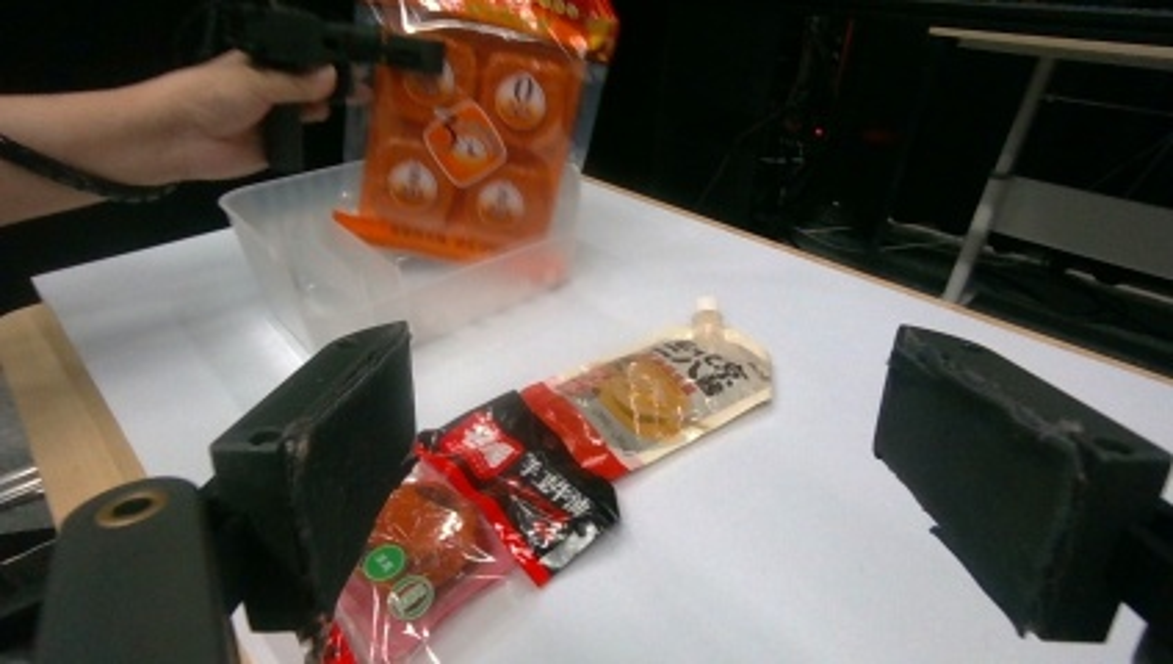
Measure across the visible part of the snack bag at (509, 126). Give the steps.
Actual span ≈ 16.3 cm
Edge pixels: (372, 105), (588, 139)
Span in pixels = √((588 − 372)² + (139 − 105)²) = 219 px
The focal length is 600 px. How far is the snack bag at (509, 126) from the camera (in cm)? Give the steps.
Distance from the camera = focal length × actual span ÷ span in pixels = 600 × 16.3 ÷ 219 = 44.7 cm
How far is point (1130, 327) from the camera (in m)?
1.623
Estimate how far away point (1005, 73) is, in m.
1.586
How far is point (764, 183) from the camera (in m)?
1.857
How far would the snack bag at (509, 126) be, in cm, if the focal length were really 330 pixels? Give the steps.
Distance from the camera = focal length × actual span ÷ span in pixels = 330 × 16.3 ÷ 219 = 24.6 cm
